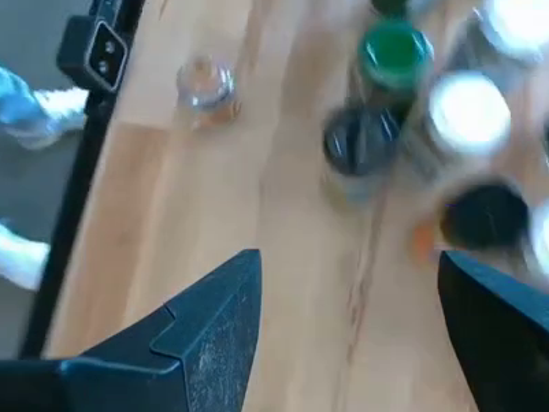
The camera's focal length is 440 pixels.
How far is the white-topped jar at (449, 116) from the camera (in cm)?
26.2
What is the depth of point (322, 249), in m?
0.35
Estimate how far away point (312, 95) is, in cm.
38.0
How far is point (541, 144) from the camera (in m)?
0.36
